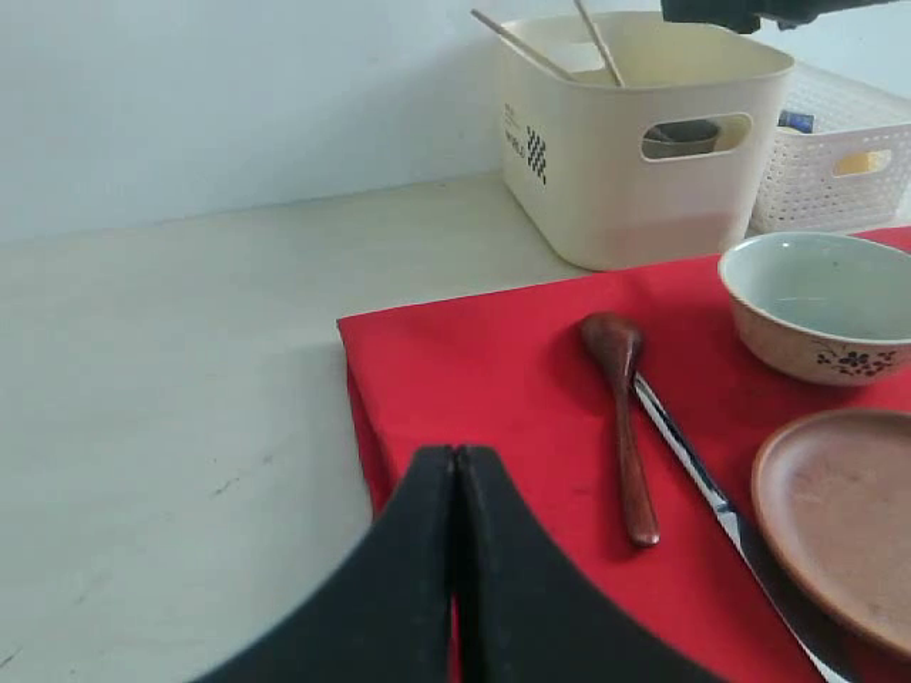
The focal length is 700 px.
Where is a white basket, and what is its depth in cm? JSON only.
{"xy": [612, 207], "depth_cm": 49.9}
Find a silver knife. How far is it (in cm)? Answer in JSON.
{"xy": [807, 625], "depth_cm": 28.8}
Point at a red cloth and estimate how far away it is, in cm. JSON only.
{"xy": [494, 370], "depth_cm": 42.7}
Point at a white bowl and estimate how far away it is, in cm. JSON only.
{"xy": [820, 302], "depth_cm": 45.7}
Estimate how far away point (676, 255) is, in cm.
53.2
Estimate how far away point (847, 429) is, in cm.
36.6
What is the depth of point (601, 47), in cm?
63.4
